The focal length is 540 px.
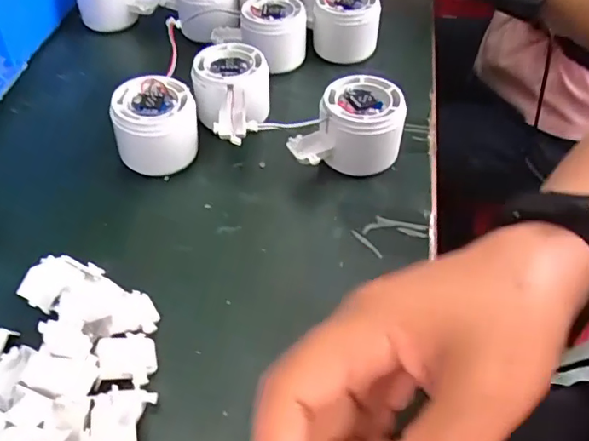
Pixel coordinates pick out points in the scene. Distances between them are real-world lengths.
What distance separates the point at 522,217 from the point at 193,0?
0.369 metres

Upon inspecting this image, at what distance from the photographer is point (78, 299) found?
30.0cm

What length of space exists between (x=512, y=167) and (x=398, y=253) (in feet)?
1.351

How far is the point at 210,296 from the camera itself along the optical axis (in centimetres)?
32.5

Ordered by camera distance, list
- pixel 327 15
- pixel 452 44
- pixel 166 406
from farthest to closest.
pixel 452 44, pixel 327 15, pixel 166 406

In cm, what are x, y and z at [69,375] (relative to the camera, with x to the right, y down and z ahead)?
(-11.7, 8.1, 27.7)

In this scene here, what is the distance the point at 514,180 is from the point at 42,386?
0.605m

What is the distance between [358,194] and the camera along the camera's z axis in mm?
380

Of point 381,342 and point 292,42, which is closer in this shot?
point 381,342

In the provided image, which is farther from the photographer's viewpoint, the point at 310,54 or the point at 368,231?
the point at 310,54

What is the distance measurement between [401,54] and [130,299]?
366mm

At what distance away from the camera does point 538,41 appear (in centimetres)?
68.8

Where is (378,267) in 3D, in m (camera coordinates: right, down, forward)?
(0.052, 0.029, 0.341)

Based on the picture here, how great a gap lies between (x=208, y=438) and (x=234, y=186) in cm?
17.8

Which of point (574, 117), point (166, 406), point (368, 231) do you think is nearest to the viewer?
point (166, 406)

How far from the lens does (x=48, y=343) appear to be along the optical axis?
0.284 metres

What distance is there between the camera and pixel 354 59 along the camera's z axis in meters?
0.496

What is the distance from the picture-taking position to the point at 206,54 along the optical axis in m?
0.409

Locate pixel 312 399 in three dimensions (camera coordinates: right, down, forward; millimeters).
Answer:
(6, 60, 183)

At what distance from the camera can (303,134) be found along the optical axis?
1.260 feet

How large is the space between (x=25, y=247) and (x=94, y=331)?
0.095 metres

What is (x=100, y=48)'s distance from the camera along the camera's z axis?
530 millimetres
